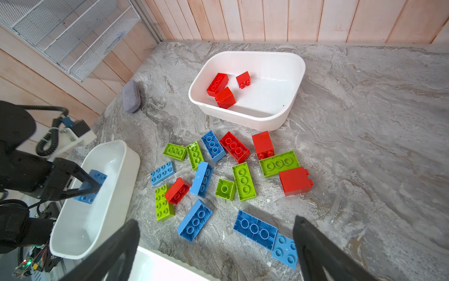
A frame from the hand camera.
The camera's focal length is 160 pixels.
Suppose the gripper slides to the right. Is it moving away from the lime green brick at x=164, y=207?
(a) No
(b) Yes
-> (b) Yes
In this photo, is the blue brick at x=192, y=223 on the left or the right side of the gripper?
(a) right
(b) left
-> (b) left
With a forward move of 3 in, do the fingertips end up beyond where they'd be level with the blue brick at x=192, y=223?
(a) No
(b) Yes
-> (a) No
